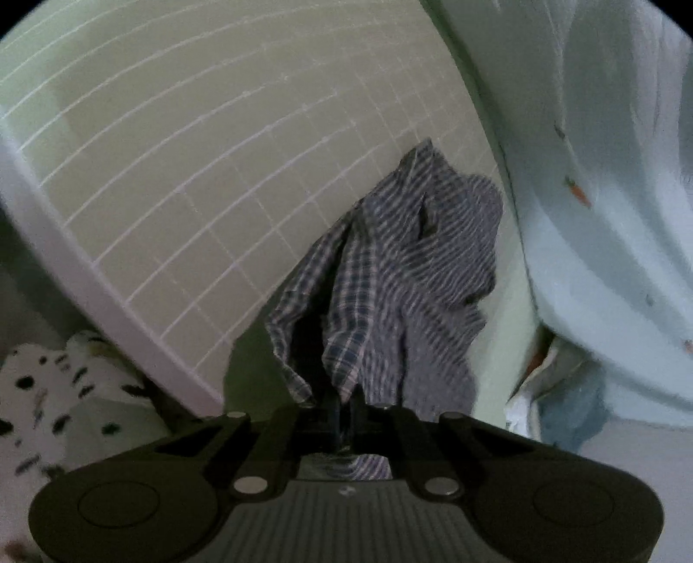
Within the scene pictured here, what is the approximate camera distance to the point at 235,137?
23.8 cm

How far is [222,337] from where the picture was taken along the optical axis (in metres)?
0.27

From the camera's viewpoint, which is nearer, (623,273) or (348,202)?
(348,202)

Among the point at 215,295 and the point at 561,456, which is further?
the point at 215,295

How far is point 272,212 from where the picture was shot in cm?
27.7

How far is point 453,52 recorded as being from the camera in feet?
1.34

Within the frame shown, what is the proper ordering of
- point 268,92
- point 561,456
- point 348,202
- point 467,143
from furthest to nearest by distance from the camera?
1. point 467,143
2. point 348,202
3. point 268,92
4. point 561,456

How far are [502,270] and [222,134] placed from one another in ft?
1.83

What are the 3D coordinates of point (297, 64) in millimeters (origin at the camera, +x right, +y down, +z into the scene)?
(-51, -255, 255)

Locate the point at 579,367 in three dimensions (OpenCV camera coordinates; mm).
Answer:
(613, 145, 678)

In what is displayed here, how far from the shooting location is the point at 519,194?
0.57 meters

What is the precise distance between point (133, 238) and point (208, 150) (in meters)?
0.10

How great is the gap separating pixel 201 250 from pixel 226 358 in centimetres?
9.7

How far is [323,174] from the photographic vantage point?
0.30m

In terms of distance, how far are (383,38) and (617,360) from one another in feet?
2.99

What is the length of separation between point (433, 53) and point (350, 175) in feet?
1.02

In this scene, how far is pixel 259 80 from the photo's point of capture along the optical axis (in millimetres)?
236

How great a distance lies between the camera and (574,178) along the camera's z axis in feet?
1.40

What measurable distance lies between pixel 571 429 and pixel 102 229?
3.153 feet

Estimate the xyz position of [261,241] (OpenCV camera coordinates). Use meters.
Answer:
(-0.077, -0.063, 0.275)

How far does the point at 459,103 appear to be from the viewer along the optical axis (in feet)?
1.43

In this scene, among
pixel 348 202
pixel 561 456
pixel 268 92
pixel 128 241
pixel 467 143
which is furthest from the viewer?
pixel 467 143

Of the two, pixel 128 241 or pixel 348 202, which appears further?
pixel 348 202
